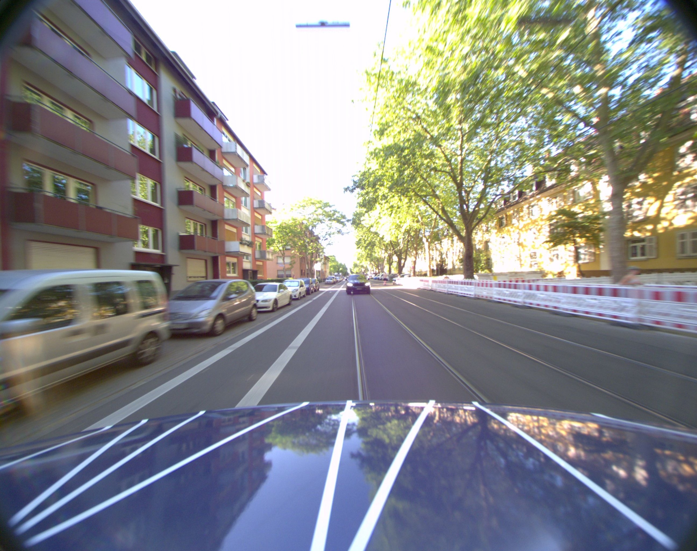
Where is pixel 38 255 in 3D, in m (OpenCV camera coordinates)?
(-11.01, -0.81, 8.65)

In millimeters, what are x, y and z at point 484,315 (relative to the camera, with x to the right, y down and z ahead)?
(5163, 1441, 9359)

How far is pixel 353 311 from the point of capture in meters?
11.3

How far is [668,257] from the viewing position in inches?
674

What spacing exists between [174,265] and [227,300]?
34.0 ft

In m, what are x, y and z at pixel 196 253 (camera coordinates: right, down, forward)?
(-10.07, -1.63, 16.06)

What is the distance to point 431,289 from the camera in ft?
74.1

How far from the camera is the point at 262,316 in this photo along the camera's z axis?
11.1 meters

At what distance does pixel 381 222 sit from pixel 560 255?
1988 cm

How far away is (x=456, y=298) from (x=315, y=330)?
11866mm

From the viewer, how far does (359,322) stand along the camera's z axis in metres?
8.71

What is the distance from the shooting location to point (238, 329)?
8.43 meters

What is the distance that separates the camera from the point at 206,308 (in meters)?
6.74

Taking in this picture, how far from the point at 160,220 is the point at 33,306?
13.9 meters

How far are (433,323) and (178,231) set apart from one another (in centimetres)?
1609

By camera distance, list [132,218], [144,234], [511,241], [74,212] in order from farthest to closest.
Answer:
[511,241] > [144,234] > [132,218] > [74,212]

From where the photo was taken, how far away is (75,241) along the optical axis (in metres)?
9.73

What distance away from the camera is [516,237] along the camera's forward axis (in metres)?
32.9

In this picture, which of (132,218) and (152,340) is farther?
(132,218)

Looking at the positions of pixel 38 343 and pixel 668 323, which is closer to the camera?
pixel 38 343

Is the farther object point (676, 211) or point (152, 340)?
point (676, 211)

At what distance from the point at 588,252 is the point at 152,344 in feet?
105

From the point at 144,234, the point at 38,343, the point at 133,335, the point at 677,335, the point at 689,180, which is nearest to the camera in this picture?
the point at 38,343
